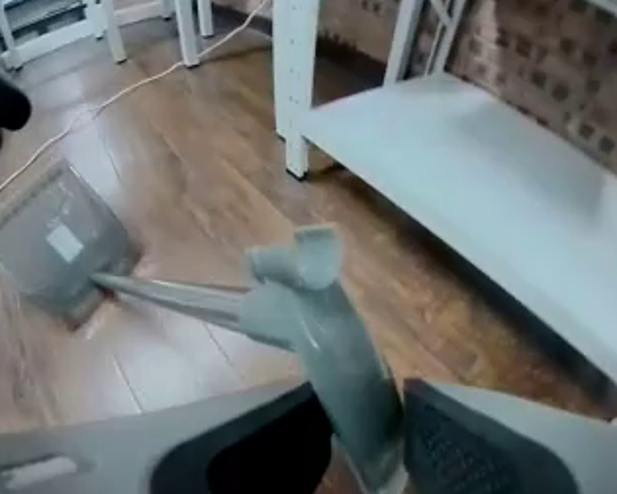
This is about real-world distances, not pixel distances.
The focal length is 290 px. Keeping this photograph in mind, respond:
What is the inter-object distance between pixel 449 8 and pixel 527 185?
624 mm

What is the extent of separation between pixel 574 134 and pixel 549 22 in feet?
1.10

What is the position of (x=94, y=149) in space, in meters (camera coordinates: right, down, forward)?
(-0.663, -0.282, 0.809)

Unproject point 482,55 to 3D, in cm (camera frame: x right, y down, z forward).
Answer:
(52.6, -60.5, 70.9)

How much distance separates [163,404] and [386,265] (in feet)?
1.56

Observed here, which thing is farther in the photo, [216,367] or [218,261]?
[218,261]

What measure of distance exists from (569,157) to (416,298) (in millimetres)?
580

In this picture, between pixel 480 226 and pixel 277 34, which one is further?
pixel 277 34

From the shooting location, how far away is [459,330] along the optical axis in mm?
508

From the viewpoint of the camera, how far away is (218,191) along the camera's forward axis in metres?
0.71

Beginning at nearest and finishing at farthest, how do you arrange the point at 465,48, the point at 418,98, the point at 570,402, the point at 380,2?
the point at 570,402 < the point at 418,98 < the point at 465,48 < the point at 380,2

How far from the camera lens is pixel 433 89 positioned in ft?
2.34

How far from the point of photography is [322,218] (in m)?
0.66

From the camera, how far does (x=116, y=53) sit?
1.19 metres

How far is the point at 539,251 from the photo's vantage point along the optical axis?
0.39 m

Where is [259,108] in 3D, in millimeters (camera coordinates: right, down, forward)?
(-175, -459, 940)

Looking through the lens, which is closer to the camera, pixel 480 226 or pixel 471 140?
pixel 480 226

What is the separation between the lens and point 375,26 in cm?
96.1

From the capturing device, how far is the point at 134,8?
5.732 ft

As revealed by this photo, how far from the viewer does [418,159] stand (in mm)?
508

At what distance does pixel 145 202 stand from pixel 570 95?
1170 millimetres

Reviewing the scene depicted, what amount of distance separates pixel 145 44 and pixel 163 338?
168.7cm

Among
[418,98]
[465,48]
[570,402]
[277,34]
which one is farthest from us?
[465,48]
